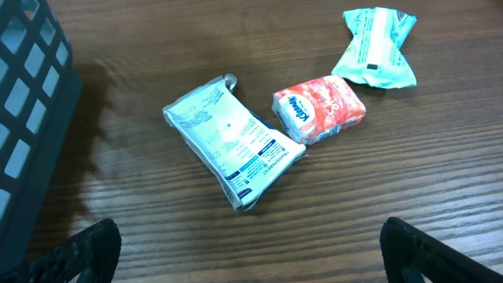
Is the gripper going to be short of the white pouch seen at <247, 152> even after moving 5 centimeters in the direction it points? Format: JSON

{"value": true}

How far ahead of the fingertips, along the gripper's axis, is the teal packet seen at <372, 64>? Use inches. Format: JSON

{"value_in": 8.2}

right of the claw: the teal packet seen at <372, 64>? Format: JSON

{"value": true}

